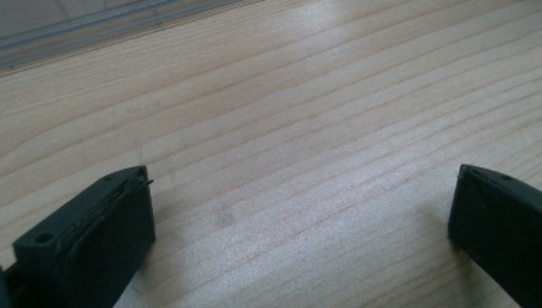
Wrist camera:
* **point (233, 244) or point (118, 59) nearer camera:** point (233, 244)
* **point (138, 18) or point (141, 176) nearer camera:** point (141, 176)
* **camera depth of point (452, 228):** 9.3 cm
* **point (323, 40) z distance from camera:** 13.4 cm
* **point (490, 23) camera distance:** 13.8 cm
